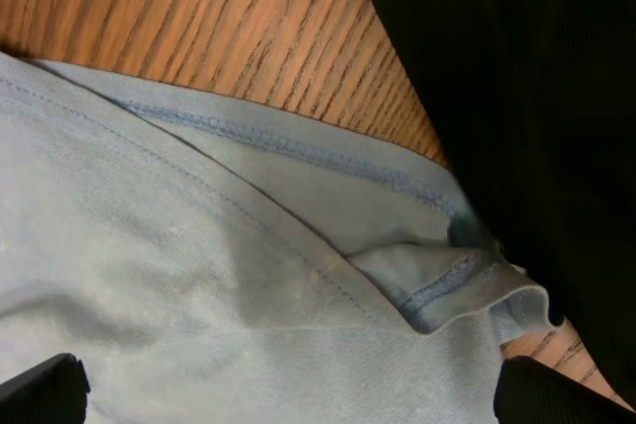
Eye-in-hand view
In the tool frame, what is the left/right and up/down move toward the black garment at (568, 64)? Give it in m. right 0.08 m, then up 0.06 m
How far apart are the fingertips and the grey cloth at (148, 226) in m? 0.10 m
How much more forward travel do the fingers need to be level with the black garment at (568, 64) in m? 0.06 m
